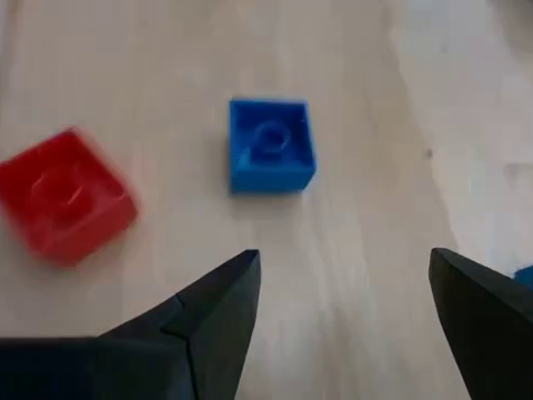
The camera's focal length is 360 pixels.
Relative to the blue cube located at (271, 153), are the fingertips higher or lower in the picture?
Lower.
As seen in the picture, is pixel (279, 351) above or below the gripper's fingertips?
Below.
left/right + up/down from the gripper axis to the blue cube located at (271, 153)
1.0 in to the left, 1.0 in up.
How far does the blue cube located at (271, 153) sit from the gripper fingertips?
2.1 in.
